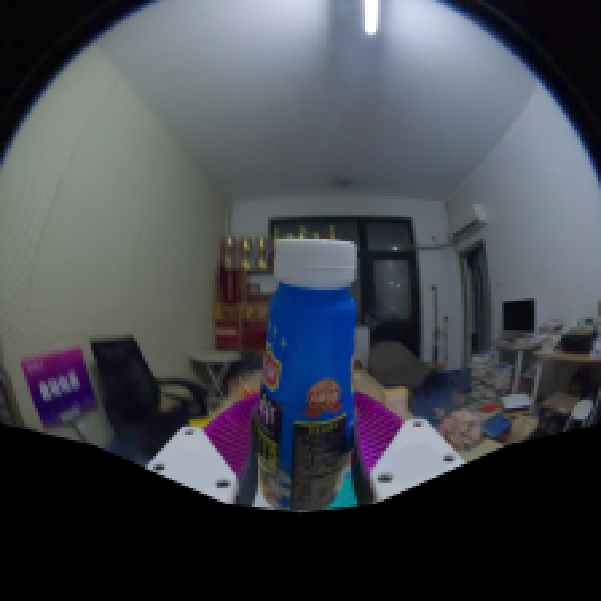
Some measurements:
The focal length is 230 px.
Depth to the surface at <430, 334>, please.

Approximately 3.326 meters.

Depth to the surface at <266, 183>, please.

Approximately 3.052 meters.

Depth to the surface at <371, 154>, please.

Approximately 2.382 meters.

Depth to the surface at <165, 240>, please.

Approximately 1.961 meters.

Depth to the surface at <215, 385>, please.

Approximately 2.420 meters.

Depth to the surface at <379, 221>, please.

Approximately 3.506 meters.

